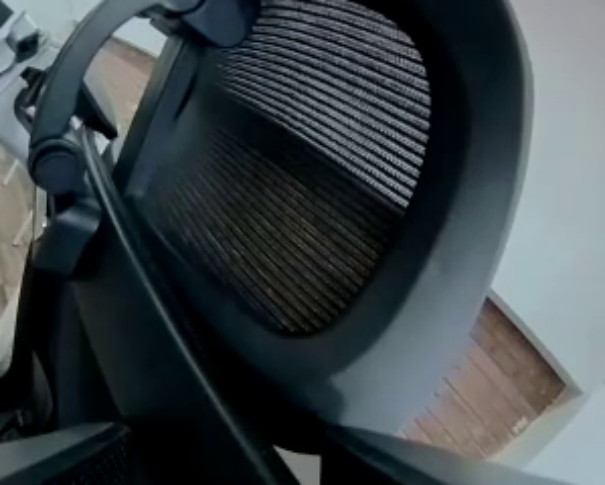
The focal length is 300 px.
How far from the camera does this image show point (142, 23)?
6.832 ft

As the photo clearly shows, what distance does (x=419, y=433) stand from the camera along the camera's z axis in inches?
37.97

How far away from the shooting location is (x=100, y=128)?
26.3 centimetres

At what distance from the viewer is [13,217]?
1328mm

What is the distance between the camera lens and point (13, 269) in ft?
3.508

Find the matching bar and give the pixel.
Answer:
(162, 354)

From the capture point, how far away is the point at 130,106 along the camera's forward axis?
6.262 ft

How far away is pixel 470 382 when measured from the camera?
983 millimetres
